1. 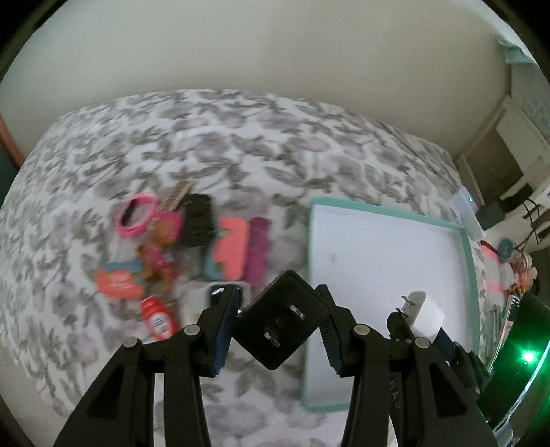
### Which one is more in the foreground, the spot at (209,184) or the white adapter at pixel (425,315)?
Going with the white adapter at pixel (425,315).

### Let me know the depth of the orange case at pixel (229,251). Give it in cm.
The depth is 21.5 cm.

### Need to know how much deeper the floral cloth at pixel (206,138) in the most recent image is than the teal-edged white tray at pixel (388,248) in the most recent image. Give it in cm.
By about 4.8 cm.

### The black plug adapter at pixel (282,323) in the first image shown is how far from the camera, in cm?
It's 9.1 cm away.

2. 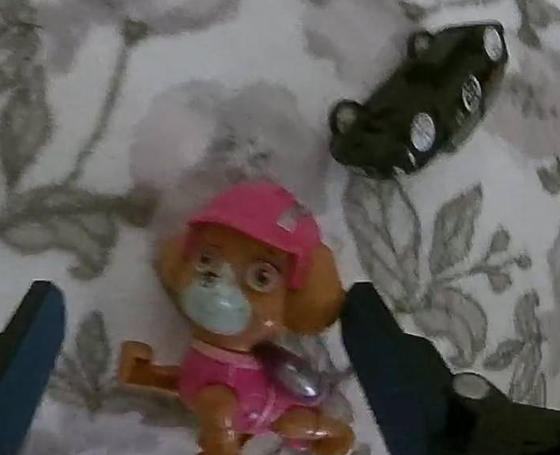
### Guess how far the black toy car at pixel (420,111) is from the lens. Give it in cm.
Estimated at 13.1 cm.

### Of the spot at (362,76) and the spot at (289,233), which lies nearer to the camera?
I'd say the spot at (289,233).

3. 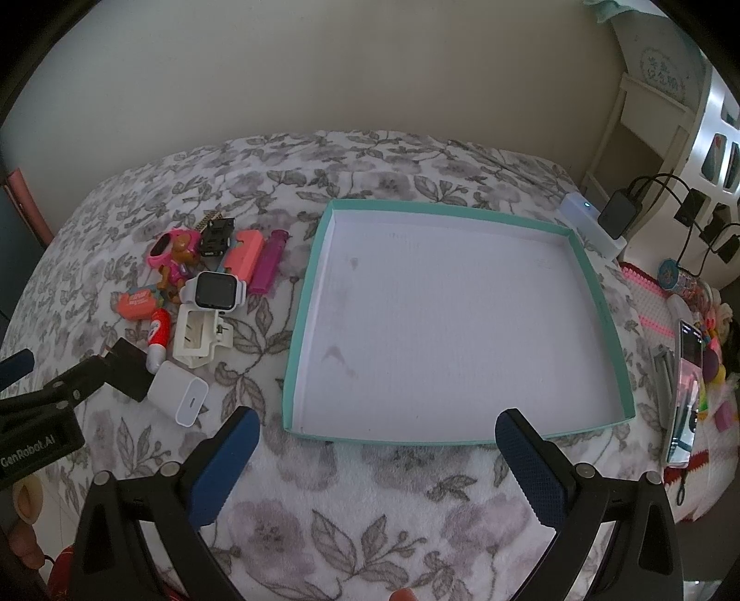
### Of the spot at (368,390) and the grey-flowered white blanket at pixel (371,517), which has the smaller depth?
The grey-flowered white blanket at pixel (371,517) is closer.

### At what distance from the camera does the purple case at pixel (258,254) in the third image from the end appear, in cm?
22.7 cm from the camera.

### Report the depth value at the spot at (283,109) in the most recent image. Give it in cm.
Somewhere near 43.1 cm.

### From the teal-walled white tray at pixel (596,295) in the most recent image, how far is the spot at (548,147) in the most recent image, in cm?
roughly 41.6 cm

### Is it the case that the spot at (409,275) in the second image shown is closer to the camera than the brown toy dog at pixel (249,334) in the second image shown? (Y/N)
N

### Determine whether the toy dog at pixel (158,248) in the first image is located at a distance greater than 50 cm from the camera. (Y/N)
N

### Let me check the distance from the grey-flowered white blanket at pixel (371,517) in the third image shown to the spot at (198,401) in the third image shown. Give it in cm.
That's roughly 16.2 cm.

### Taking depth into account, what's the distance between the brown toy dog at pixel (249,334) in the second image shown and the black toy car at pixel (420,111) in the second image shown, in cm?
Approximately 7.6 cm.

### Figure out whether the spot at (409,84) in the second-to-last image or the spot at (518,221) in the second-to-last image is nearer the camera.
The nearer one is the spot at (409,84) in the second-to-last image.

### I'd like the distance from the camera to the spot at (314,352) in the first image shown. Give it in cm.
19.6 cm or so.

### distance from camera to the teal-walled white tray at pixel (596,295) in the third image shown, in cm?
It's about 23.6 cm away.

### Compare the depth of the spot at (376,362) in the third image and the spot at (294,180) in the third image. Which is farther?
It's the spot at (294,180) in the third image.

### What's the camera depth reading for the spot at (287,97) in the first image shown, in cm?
The camera is 37.6 cm from the spot at (287,97) in the first image shown.

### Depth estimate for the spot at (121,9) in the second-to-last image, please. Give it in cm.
The spot at (121,9) in the second-to-last image sits about 14.2 cm away.

